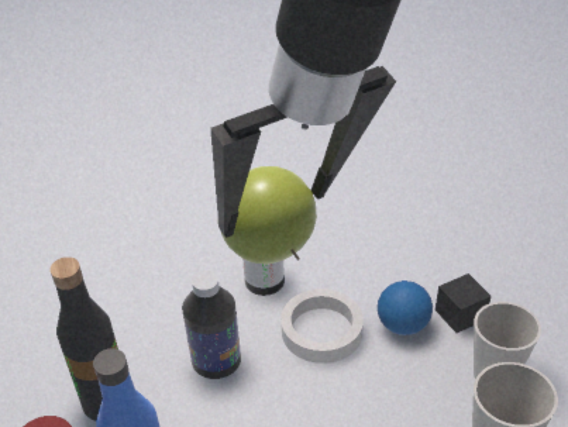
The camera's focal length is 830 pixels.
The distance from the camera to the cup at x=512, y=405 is 893 mm.
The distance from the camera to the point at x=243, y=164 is 573 mm.
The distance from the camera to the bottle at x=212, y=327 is 931 mm.
